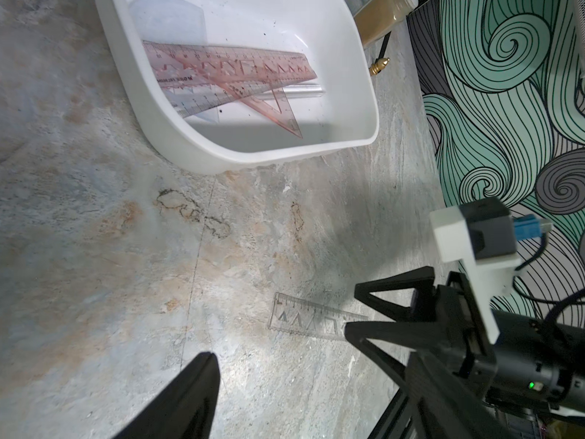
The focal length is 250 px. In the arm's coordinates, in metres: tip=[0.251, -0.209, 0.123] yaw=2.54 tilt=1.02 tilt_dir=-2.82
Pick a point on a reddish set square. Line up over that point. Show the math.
Reddish set square: pixel (270, 108)
Going straight down, the gripper lands at: (198, 333)
Error right in the picture ≈ 0.040 m
Error up in the picture ≈ 0.192 m
Picture right, in the arm's axes = (cos(yaw), sin(yaw)) = (cos(2.54), sin(2.54)) = (-0.824, 0.566)
Picture up, in the arm's axes = (-sin(yaw), cos(yaw)) = (-0.566, -0.824)
Move = error right × picture right + error up × picture up = 0.040 × (-0.824, 0.566) + 0.192 × (-0.566, -0.824) = (-0.142, -0.136) m
Target = tip + move = (0.251, -0.209) + (-0.142, -0.136) = (0.109, -0.345) m
Distance to move = √((-0.142)² + (-0.136)²) = 0.197 m
Lined up before the move (within 0.02 m)? 0.197 ≥ 0.02, so no
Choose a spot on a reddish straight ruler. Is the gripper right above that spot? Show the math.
Reddish straight ruler: pixel (228, 64)
Going straight down, the gripper lands at: (198, 333)
Error right in the picture ≈ -0.006 m (measured parallel to the ground, though from here the point appears right of the landing spot)
Error up in the picture ≈ 0.207 m
Picture right, in the arm's axes = (cos(yaw), sin(yaw)) = (cos(2.54), sin(2.54)) = (-0.824, 0.566)
Picture up, in the arm's axes = (-sin(yaw), cos(yaw)) = (-0.566, -0.824)
Move = error right × picture right + error up × picture up = -0.006 × (-0.824, 0.566) + 0.207 × (-0.566, -0.824) = (-0.112, -0.174) m
Target = tip + move = (0.251, -0.209) + (-0.112, -0.174) = (0.139, -0.383) m
Distance to move = √((-0.112)² + (-0.174)²) = 0.207 m
Lined up (within 0.02 m)? 0.207 ≥ 0.02, so no
